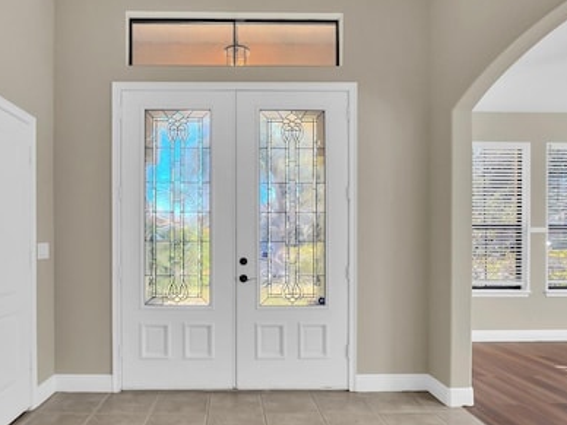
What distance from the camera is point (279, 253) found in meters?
3.84

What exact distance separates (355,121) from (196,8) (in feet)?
5.28

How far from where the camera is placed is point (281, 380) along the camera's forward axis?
148 inches

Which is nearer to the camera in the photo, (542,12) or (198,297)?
(542,12)

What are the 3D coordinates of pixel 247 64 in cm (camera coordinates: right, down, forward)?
(-31, -122, 396)

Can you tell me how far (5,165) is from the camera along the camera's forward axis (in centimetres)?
287

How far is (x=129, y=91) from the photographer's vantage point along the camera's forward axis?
149 inches

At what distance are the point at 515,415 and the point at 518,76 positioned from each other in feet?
11.0

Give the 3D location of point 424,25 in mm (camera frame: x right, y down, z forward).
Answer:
(1141, -1530, 4082)

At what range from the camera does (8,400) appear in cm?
281

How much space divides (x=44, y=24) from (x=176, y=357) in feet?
9.33

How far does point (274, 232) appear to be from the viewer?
3842 mm

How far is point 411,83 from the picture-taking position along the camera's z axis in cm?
402

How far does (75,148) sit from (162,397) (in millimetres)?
2152

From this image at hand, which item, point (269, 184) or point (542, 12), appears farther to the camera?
point (269, 184)

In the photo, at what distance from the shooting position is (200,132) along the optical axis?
3833 mm

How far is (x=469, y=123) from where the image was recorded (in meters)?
3.71

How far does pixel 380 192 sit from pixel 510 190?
316cm

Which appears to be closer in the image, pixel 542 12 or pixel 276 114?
pixel 542 12

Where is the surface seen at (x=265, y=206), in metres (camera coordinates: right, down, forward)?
(-0.16, -0.04, 3.85)

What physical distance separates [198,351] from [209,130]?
1.83 m
